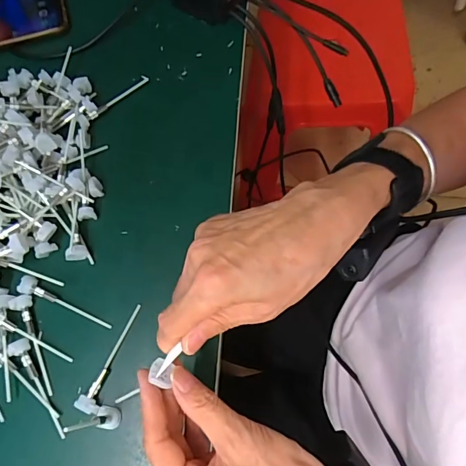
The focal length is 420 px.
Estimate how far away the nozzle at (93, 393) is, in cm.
34.9
